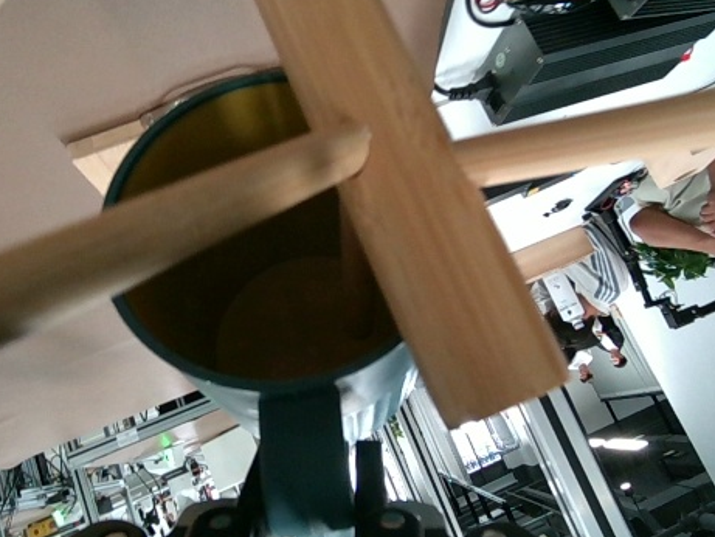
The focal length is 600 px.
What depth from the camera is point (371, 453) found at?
5.98 inches

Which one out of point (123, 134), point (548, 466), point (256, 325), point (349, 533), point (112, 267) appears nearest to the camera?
point (112, 267)

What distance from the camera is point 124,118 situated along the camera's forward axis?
463 mm

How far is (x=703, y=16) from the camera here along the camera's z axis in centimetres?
60.3

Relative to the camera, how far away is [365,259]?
16.6 cm

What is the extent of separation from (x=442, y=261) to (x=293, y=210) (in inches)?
3.77

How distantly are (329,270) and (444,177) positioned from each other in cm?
11.6

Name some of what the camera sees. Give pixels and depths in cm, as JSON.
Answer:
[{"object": "cup", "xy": [259, 317], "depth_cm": 20.6}, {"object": "peg", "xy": [89, 263], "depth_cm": 7.0}]

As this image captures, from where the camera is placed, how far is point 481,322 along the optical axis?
99 mm

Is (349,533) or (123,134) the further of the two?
(123,134)

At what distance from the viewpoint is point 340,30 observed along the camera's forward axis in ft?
0.366

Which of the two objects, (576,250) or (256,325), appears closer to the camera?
(256,325)

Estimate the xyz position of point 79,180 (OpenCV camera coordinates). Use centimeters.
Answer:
(-23.9, -7.5, 51.5)

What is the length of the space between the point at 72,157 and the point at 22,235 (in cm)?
14.9

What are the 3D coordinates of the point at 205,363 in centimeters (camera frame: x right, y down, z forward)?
(-4.6, 2.9, 18.1)

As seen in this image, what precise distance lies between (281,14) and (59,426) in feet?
5.095

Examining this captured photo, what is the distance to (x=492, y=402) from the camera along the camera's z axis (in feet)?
0.318

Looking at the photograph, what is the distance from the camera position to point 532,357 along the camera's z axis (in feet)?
0.320
